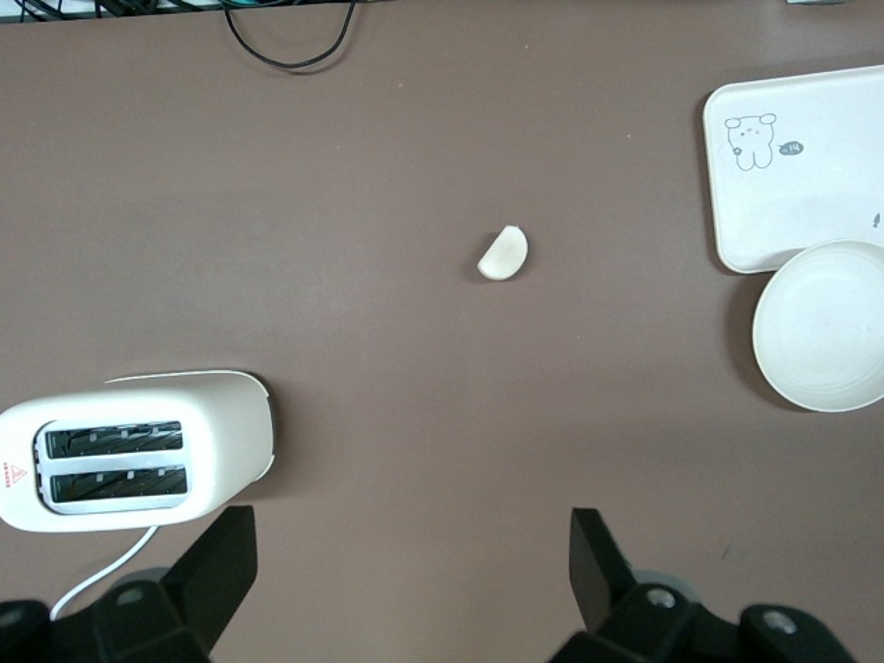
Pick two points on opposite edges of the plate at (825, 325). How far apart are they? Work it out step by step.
Actual span ≈ 19.0 cm
Edge pixels: (817, 246), (817, 410)
Apparent span = 410 - 246 = 164 px
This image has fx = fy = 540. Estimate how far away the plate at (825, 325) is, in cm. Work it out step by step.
Distance from the camera = focal length × actual span / apparent span = 540 × 19.0 / 164 = 62.6 cm
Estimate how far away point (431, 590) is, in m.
0.643
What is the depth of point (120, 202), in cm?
64.5
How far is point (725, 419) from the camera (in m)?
0.635
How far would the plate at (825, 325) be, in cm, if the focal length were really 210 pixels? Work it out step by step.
Distance from the camera = focal length × actual span / apparent span = 210 × 19.0 / 164 = 24.3 cm
